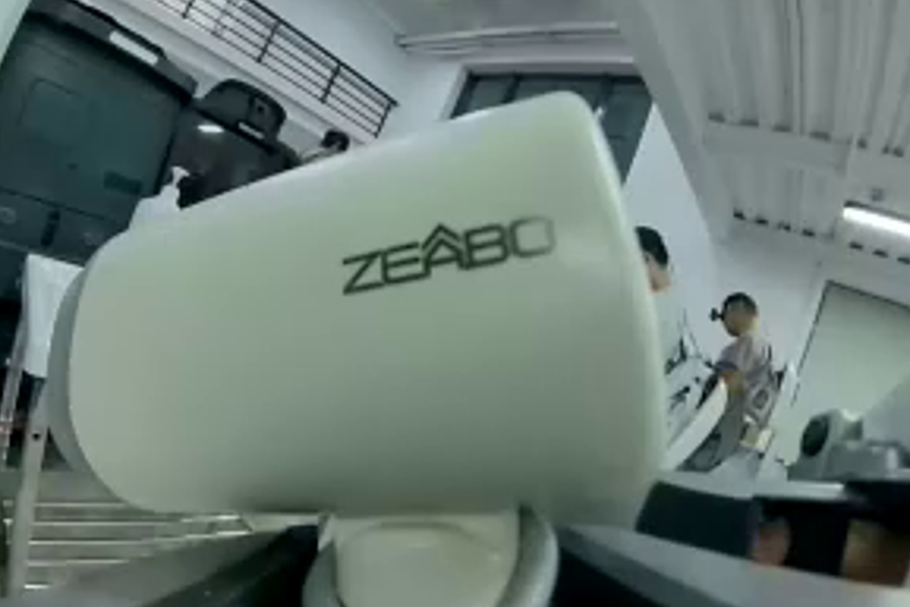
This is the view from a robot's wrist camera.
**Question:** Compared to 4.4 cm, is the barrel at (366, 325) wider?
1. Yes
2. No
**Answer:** 1.

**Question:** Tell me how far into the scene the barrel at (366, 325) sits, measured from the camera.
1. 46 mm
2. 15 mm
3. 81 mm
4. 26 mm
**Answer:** 3.

